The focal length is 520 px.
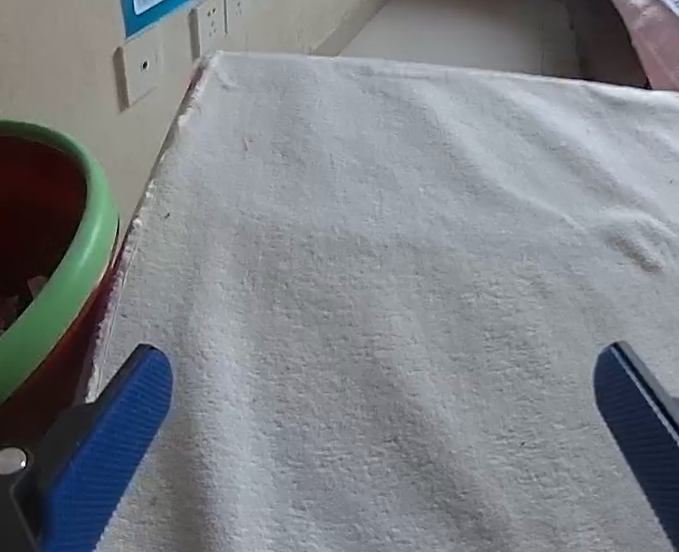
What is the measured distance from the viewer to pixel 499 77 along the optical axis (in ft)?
1.470

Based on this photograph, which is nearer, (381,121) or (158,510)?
(158,510)

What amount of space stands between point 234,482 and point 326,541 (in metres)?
0.045

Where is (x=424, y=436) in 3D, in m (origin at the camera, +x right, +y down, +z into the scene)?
(0.037, 0.073, 0.224)

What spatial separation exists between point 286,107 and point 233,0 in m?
0.541

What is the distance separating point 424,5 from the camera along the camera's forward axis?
1.741 meters

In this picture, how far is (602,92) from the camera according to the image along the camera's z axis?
0.445 metres

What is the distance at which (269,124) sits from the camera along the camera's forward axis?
0.372m

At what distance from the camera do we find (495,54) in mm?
1510

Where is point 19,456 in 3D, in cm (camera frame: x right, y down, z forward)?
(-5.4, 3.2, 7.2)

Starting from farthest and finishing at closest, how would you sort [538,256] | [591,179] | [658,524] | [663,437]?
[591,179]
[538,256]
[658,524]
[663,437]

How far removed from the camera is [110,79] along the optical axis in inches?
23.06

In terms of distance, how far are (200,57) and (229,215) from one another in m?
0.583

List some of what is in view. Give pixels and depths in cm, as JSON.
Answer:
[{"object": "white-towelled tabletop", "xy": [431, 262], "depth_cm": 29.3}]

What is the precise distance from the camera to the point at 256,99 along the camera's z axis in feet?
1.283

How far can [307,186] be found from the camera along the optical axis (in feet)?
1.077

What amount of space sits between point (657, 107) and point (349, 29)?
1.182 metres

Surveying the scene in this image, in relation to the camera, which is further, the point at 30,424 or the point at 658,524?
the point at 30,424
